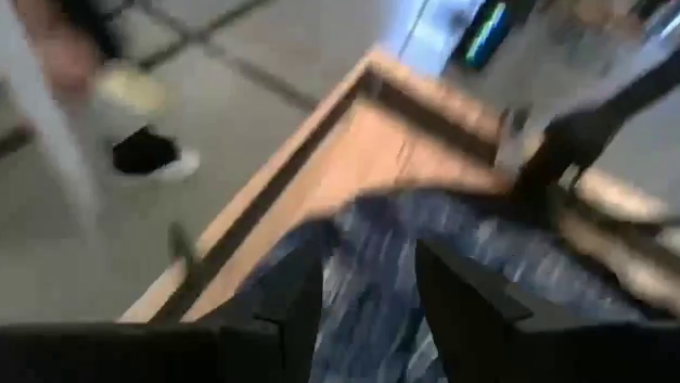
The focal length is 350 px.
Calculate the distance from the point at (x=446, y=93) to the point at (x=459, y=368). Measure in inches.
25.5 inches.
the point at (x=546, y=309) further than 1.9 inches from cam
Yep.
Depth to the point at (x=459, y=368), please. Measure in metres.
0.077 metres.
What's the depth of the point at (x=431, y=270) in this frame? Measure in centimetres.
9.2 centimetres.
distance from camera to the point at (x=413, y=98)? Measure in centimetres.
63.2 centimetres.
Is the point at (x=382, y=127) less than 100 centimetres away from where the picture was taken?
Yep.
